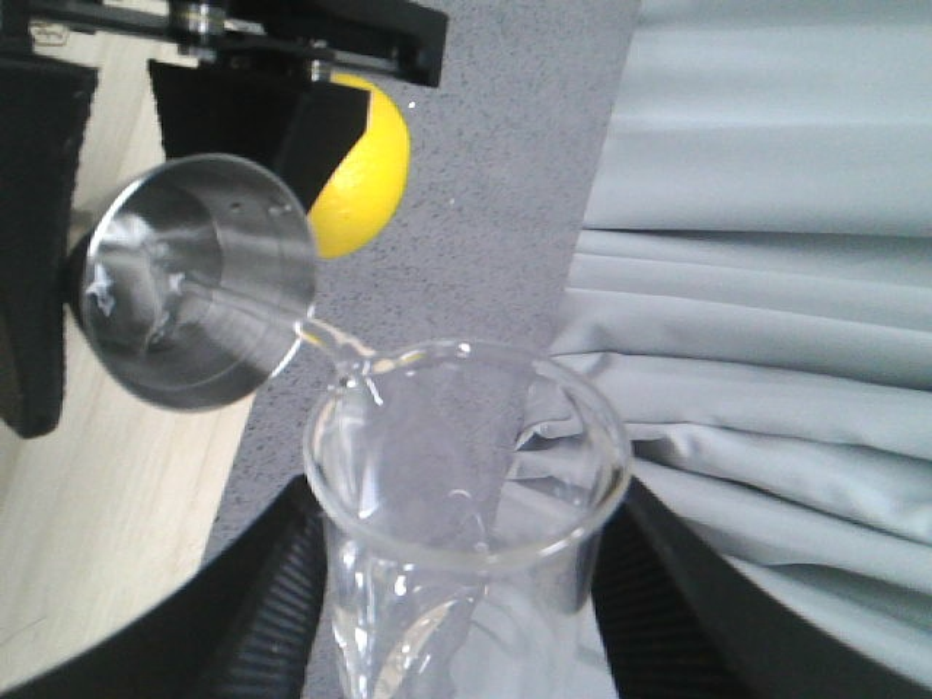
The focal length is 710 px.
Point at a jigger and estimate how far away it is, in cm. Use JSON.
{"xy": [206, 232], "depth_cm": 13.0}
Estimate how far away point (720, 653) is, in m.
0.07
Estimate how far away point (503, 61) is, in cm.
48.9
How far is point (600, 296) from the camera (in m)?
0.61
